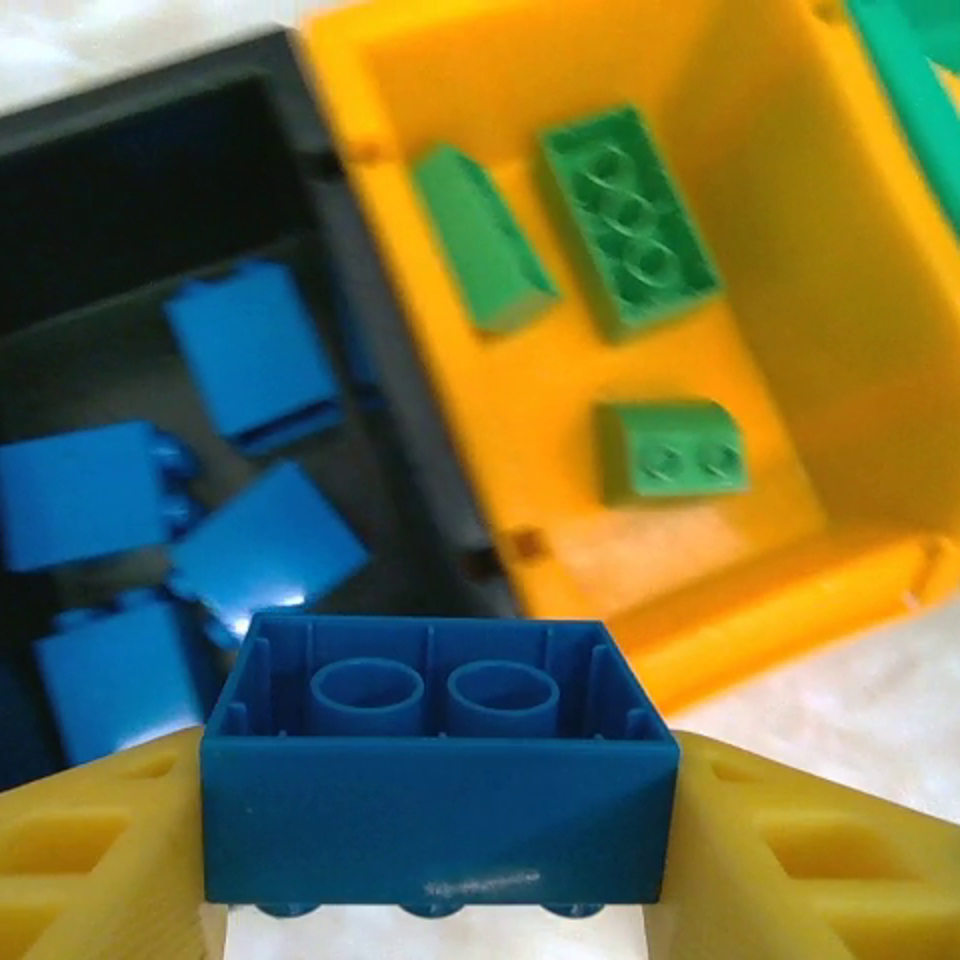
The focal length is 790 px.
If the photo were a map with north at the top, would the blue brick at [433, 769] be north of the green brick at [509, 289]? No
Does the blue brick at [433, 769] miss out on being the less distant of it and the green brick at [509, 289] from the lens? No
